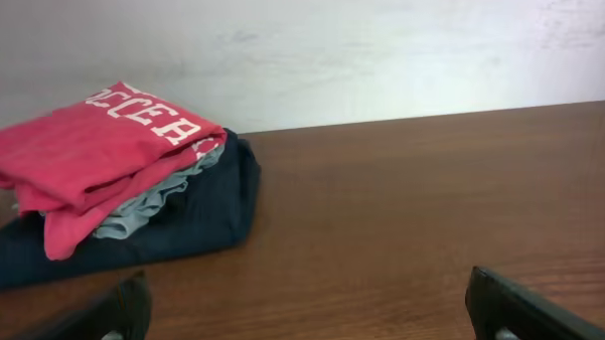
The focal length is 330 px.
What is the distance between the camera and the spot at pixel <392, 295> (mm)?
I'd estimate 287 millimeters.
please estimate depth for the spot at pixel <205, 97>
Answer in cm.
59.5 centimeters, roughly.
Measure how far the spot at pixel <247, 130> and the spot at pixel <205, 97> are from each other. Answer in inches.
They're about 3.8 inches apart.
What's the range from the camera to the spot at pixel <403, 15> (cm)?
54.5 centimeters from the camera.
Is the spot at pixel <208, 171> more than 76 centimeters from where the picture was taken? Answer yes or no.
No.
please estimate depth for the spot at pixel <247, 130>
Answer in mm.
Looks like 630 millimeters.
